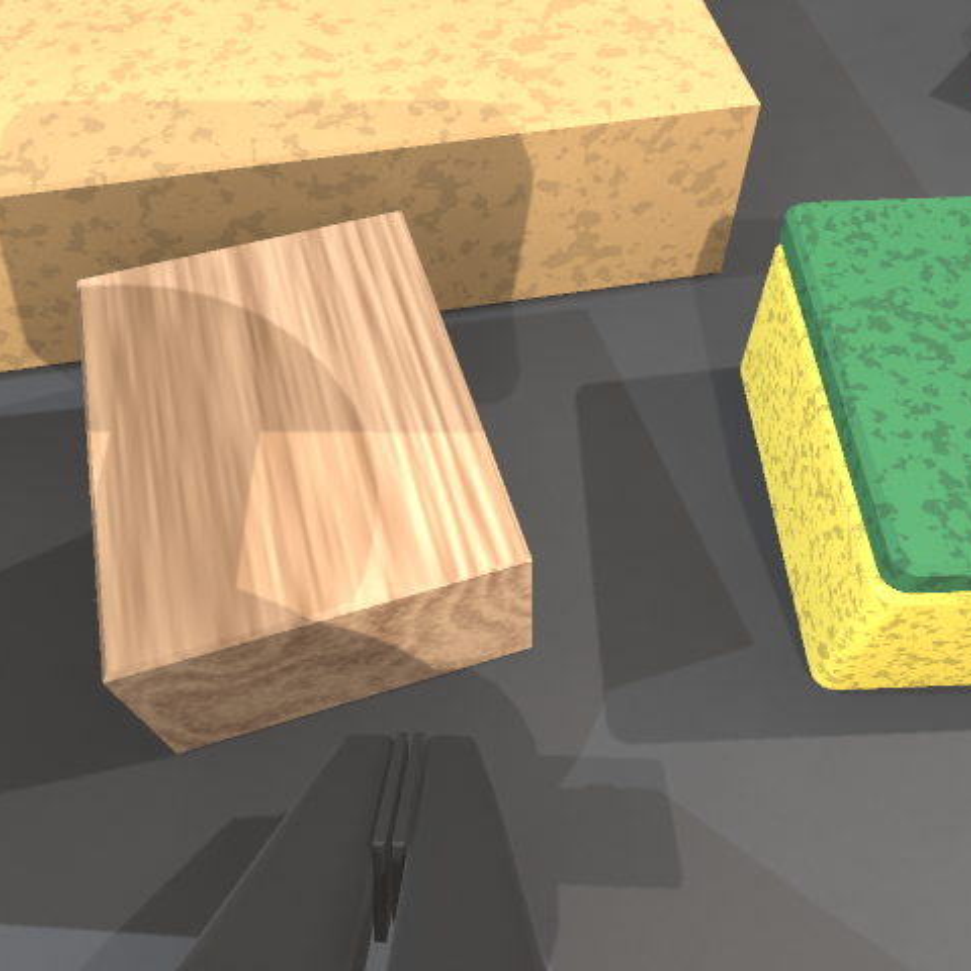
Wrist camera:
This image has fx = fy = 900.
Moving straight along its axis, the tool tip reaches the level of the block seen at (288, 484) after 0.7 inches.
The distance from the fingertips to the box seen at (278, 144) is 3.7 inches.
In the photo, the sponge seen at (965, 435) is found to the right of the gripper.
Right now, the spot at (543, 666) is 1.2 inches from the gripper tips.
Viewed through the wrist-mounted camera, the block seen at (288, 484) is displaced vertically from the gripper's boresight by 1.2 inches up.
